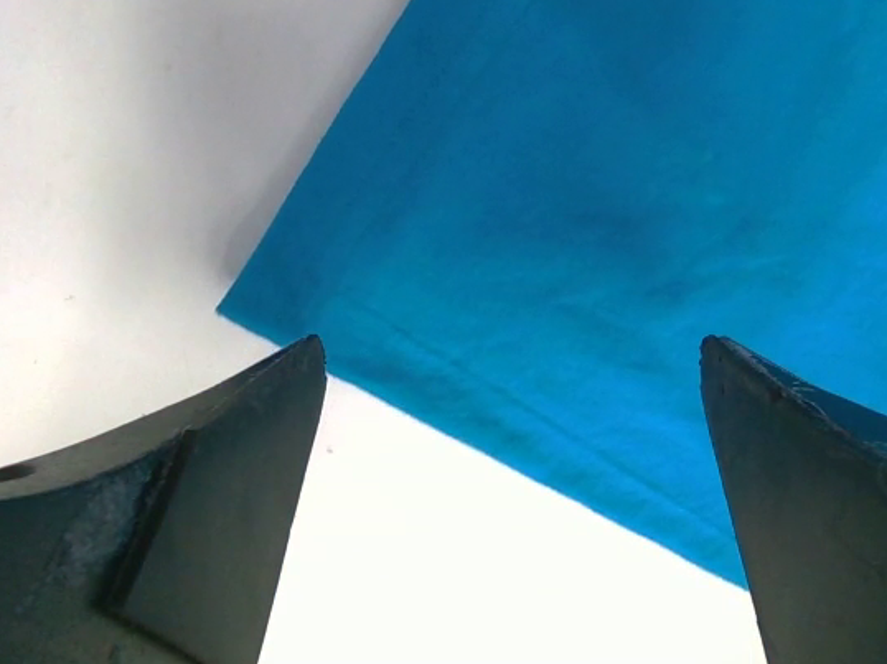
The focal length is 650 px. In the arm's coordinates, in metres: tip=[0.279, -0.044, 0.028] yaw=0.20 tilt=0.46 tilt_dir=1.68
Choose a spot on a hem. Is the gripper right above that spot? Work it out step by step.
Hem: pixel (480, 411)
Spot straight below the gripper: (505, 311)
Error right in the image ~ -0.008 m
Error up in the image ~ -0.032 m
Image right, in the arm's axes = (cos(yaw), sin(yaw)) = (cos(0.20), sin(0.20)) = (0.980, 0.199)
Image up, in the arm's axes = (-sin(yaw), cos(yaw)) = (-0.199, 0.980)
Move = error right * image right + error up * image up = -0.008 * (0.980, 0.199) + (-0.032) * (-0.199, 0.980) = (-0.001, -0.033) m
New position = tip + move = (0.279, -0.044) + (-0.001, -0.033) = (0.278, -0.077) m
Distance to move = sqrt((-0.001)**2 + (-0.033)**2) = 0.033 m
Lined up (within 0.02 m)? 0.033 >= 0.02, so no
